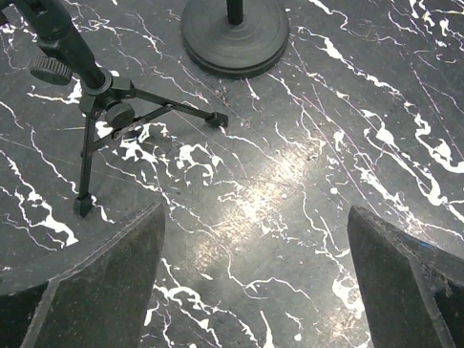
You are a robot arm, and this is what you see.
Gripper's trailing side when heading for the tripod leg at pixel column 83, row 203, camera view: left or right? -> right
If the gripper was sweeping rightward in the camera view to line up with the tripod leg at pixel column 83, row 203 and stopped now, which describes its error, stopped short or overshot? -> overshot
